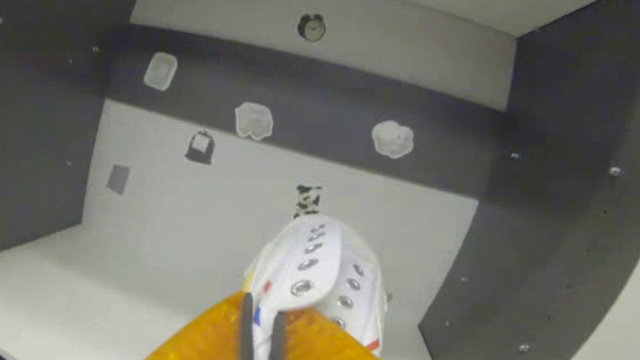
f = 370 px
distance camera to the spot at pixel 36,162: 12.4 in
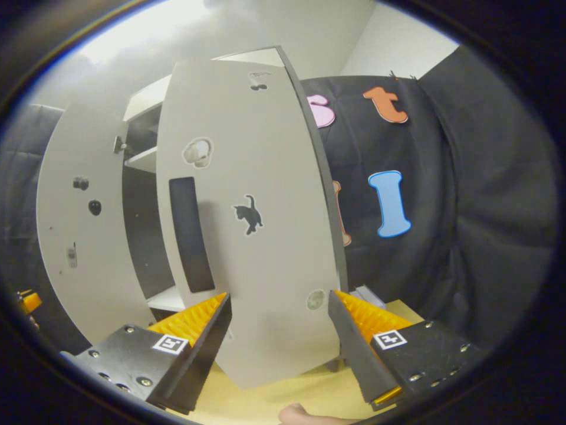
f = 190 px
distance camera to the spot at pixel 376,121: 28.6 in
